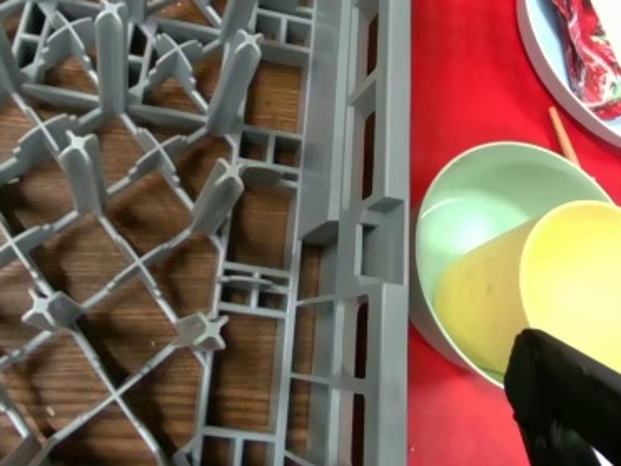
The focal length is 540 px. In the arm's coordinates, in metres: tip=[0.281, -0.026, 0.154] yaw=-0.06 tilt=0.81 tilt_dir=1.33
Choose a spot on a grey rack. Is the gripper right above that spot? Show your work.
Grey rack: at (42, 167)
Spot straight below the gripper: (170, 360)
Offset right in the picture ≈ -0.068 m
Offset up in the picture ≈ 0.089 m
Picture right, in the arm's axes = (cos(yaw), sin(yaw)) = (cos(-0.06), sin(-0.06)) = (0.998, -0.060)
Picture up, in the arm's axes = (-sin(yaw), cos(yaw)) = (0.060, 0.998)
Move = offset right * picture right + offset up * picture up = -0.068 * (0.998, -0.060) + 0.089 * (0.060, 0.998) = (-0.063, 0.093) m
Goal = tip + move = (0.281, -0.026) + (-0.063, 0.093) = (0.218, 0.067) m
Distance to move = sqrt((-0.063)^2 + 0.093^2) = 0.112 m
Lined up (within 0.02 m)? 0.112 >= 0.02, so no
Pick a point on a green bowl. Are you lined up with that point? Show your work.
Green bowl: at (461, 201)
Spot straight below the gripper: (170, 360)
Offset right in the picture ≈ 0.154 m
Offset up in the picture ≈ 0.085 m
Picture right, in the arm's axes = (cos(yaw), sin(yaw)) = (cos(-0.06), sin(-0.06)) = (0.998, -0.060)
Picture up, in the arm's axes = (-sin(yaw), cos(yaw)) = (0.060, 0.998)
Move = offset right * picture right + offset up * picture up = 0.154 * (0.998, -0.060) + 0.085 * (0.060, 0.998) = (0.159, 0.076) m
Goal = tip + move = (0.281, -0.026) + (0.159, 0.076) = (0.440, 0.050) m
Distance to move = sqrt(0.159^2 + 0.076^2) = 0.176 m
Lined up (within 0.02 m)? 0.176 >= 0.02, so no
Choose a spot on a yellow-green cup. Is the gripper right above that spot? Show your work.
Yellow-green cup: at (585, 309)
Spot straight below the gripper: (170, 360)
Offset right in the picture ≈ 0.170 m
Offset up in the picture ≈ 0.022 m
Picture right, in the arm's axes = (cos(yaw), sin(yaw)) = (cos(-0.06), sin(-0.06)) = (0.998, -0.060)
Picture up, in the arm's axes = (-sin(yaw), cos(yaw)) = (0.060, 0.998)
Move = offset right * picture right + offset up * picture up = 0.170 * (0.998, -0.060) + 0.022 * (0.060, 0.998) = (0.171, 0.012) m
Goal = tip + move = (0.281, -0.026) + (0.171, 0.012) = (0.452, -0.014) m
Distance to move = sqrt(0.171^2 + 0.012^2) = 0.171 m
Lined up (within 0.02 m)? 0.171 >= 0.02, so no
